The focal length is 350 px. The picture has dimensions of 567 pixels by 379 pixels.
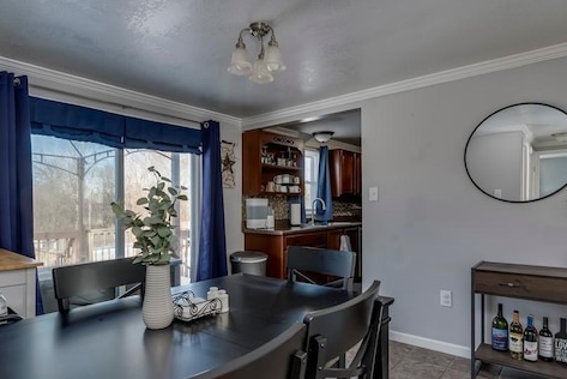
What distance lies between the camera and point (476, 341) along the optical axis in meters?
2.65

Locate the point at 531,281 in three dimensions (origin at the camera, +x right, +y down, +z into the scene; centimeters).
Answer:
(153, 58, 222)

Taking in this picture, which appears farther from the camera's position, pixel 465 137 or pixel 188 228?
pixel 188 228

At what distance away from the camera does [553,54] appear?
252cm

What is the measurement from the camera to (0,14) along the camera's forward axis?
1937 mm

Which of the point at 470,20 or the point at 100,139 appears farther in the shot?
the point at 100,139

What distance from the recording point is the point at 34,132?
2643 mm

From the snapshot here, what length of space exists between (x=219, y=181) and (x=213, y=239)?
25.0 inches

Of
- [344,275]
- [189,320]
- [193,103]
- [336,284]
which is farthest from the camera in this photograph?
[193,103]

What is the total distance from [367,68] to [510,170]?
1279mm

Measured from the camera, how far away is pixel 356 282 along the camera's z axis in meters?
4.96

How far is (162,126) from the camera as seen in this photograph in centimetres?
350

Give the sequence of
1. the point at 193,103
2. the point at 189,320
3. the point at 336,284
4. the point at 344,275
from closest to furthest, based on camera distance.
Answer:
the point at 189,320
the point at 344,275
the point at 336,284
the point at 193,103

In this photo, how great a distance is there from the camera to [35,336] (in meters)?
1.08

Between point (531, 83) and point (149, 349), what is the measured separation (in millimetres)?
2918

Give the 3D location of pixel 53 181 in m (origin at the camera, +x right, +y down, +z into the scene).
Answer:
(-1.87, -0.06, 2.81)

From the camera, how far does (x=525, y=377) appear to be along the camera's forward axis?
2375mm

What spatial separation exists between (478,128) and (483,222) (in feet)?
2.31

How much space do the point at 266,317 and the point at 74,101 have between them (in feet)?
8.53

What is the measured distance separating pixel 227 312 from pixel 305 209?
402 centimetres

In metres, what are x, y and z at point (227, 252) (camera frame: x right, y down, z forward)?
(-0.65, 0.73, 3.98)

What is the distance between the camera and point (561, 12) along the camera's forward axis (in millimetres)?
2077

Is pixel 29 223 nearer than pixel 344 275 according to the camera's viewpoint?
No
